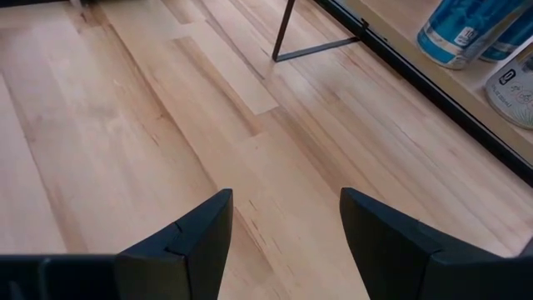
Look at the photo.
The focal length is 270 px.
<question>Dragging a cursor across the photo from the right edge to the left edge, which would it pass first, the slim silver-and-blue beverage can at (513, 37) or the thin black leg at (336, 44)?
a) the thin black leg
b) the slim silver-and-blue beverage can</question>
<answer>b</answer>
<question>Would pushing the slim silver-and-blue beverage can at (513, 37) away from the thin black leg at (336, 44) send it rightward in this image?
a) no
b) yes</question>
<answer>b</answer>
